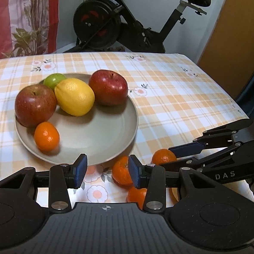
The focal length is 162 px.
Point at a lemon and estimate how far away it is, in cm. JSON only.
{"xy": [75, 97], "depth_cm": 22.8}
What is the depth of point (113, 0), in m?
0.989
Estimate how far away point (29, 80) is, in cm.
31.5
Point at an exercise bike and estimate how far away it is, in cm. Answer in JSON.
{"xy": [121, 23], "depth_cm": 111.8}
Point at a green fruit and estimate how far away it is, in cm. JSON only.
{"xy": [54, 80], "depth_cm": 25.1}
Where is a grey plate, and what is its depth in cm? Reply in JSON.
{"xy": [110, 133], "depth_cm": 25.3}
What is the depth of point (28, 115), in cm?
19.9
